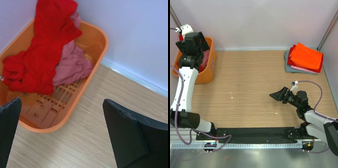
[INFO] jaw tips to the bright red t-shirt at (38,59) forward along the gripper's pointing direction: 307 mm
[INFO] the dusty rose t-shirt at (75,64) forward separation from the jaw tips along the approach axis: 328 mm
[INFO] the bright red t-shirt at (38,59) sideways distance from gripper: left 96 mm
